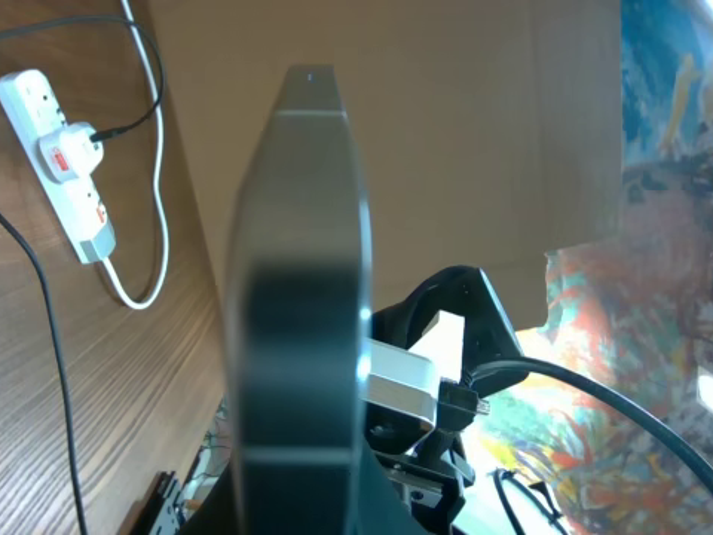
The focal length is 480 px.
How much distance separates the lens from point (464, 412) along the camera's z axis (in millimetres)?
166

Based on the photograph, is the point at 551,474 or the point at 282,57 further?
the point at 551,474

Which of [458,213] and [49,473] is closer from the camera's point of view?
[49,473]

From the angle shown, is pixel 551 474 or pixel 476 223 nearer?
pixel 476 223

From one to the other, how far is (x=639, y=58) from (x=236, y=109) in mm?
2198

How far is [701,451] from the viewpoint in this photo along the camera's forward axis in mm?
2807

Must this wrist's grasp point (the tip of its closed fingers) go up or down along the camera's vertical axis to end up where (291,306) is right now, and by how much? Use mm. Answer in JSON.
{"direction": "up", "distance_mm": 30}

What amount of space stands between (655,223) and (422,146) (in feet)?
6.941

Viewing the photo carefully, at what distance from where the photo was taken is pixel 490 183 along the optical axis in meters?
0.897

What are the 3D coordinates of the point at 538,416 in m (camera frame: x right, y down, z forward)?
(0.982, 0.812, 2.708)

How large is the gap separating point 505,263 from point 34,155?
0.784 m

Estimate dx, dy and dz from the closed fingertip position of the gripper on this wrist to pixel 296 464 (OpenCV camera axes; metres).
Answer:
(0.003, -0.011, -0.038)

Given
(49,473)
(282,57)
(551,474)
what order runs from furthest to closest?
(551,474) > (282,57) > (49,473)

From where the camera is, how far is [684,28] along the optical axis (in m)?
2.275

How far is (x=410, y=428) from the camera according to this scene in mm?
170

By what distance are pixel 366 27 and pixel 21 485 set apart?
2.616ft

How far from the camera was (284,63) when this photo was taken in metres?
0.840

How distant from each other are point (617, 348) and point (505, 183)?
7.108 feet

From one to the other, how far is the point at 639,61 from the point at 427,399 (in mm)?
2694

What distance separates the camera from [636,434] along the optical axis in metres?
2.727

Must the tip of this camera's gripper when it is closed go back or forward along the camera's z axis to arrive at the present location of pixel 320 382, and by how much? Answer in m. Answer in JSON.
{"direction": "back", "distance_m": 0.042}

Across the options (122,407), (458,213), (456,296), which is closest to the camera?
(456,296)

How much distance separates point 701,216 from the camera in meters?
2.480

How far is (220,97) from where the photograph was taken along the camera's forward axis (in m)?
0.860

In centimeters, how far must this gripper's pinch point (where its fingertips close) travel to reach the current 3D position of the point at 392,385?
6.7

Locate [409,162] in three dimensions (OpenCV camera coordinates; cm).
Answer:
(9.3, -18.9, 88.3)

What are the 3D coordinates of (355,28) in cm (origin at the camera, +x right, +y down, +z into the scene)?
(-0.3, -40.6, 82.2)
